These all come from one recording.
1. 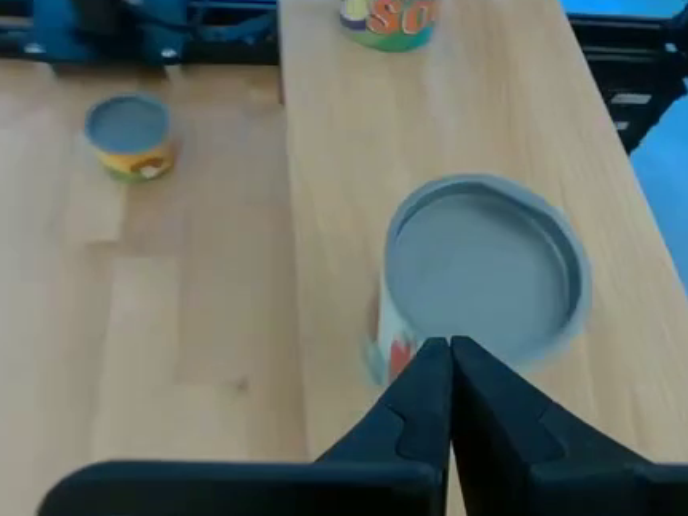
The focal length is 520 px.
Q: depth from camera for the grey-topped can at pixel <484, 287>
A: 0.161 meters.
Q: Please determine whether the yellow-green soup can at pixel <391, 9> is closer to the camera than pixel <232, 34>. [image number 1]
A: Yes.
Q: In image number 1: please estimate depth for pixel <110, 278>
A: 0.396 meters.
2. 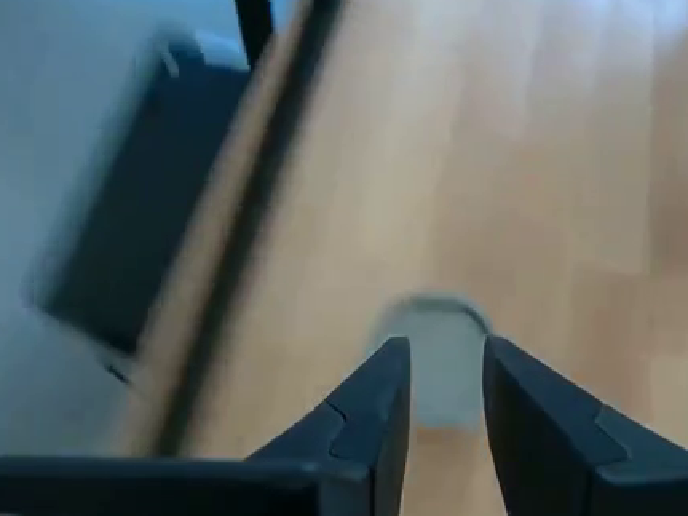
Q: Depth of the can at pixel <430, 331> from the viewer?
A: 0.247 meters.
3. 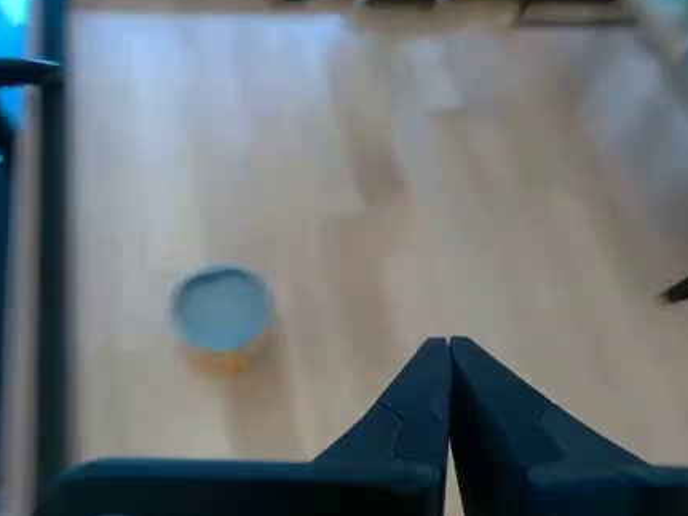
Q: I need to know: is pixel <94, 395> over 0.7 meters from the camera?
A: No.
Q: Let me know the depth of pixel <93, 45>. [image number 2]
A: 1.457 meters.
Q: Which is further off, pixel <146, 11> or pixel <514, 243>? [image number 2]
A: Pixel <146, 11>.
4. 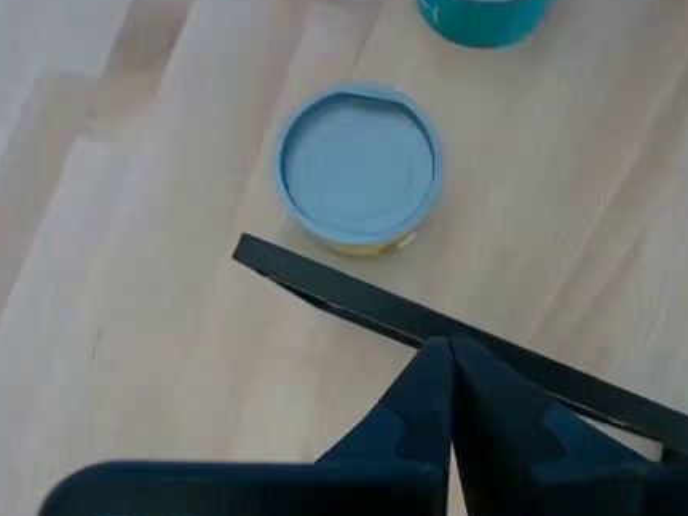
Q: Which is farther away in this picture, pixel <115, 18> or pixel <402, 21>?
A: Pixel <115, 18>.
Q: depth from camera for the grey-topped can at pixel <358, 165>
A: 0.204 meters.
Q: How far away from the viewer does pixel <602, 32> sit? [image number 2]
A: 0.402 meters.
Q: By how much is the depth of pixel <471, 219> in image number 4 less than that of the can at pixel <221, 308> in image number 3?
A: 0.140 meters.
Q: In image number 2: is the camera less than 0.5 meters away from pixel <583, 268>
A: Yes.
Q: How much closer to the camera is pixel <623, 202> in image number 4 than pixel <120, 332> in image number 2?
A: 0.444 meters.
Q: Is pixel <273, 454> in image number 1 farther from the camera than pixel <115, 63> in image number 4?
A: No.
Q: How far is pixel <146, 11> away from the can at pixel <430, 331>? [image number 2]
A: 1.568 meters.
